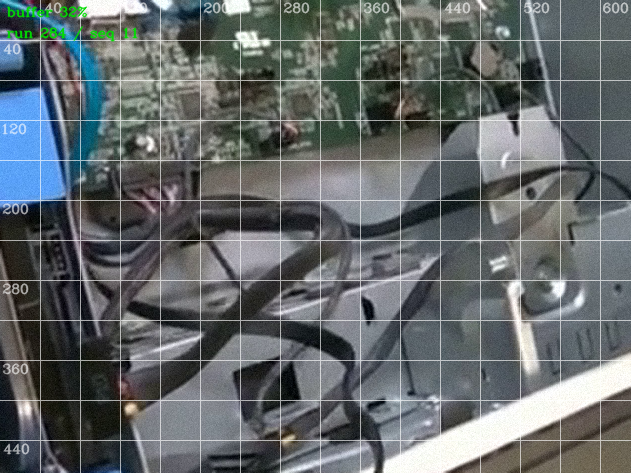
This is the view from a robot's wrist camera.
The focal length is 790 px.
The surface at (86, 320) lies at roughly 18 centimetres from the camera.
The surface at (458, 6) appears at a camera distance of 41 centimetres.
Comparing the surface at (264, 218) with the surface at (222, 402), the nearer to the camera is the surface at (222, 402).
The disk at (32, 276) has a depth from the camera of 18 centimetres.
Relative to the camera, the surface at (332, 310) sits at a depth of 29 centimetres.
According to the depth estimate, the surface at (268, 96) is 38 centimetres from the camera.
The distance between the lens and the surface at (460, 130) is 35 centimetres.
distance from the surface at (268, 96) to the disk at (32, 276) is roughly 22 centimetres
